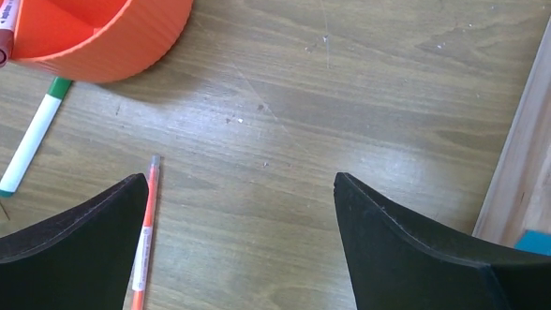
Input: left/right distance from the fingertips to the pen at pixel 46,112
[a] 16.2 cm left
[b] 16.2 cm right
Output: a
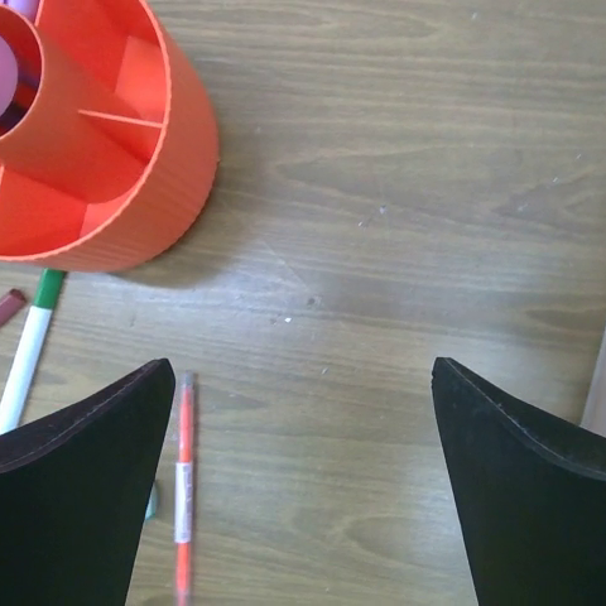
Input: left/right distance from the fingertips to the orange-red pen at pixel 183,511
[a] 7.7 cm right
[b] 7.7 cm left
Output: b
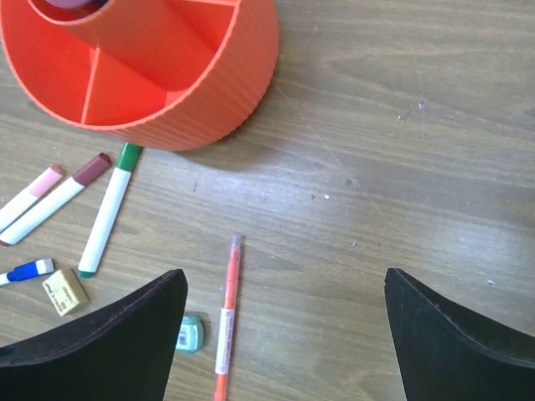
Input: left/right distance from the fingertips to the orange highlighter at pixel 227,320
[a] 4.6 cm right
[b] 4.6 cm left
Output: b
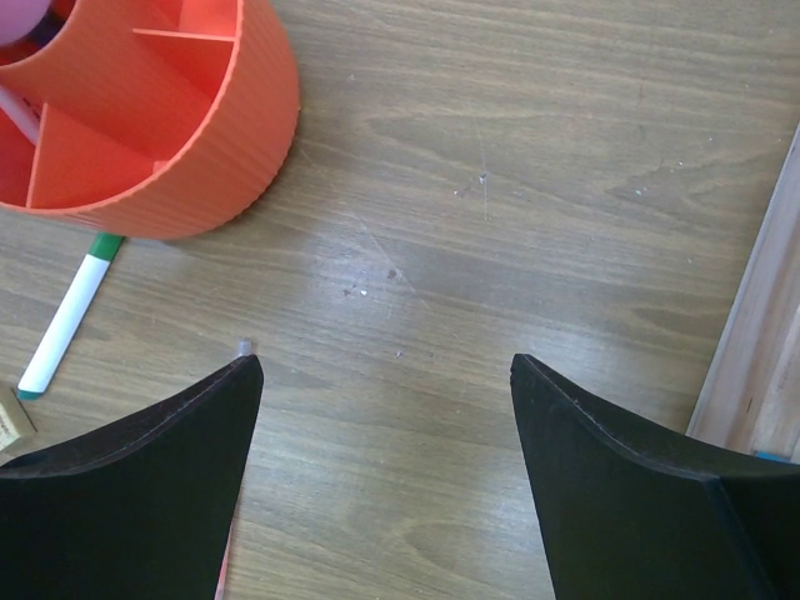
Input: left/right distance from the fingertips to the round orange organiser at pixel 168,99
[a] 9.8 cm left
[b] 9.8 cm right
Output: a
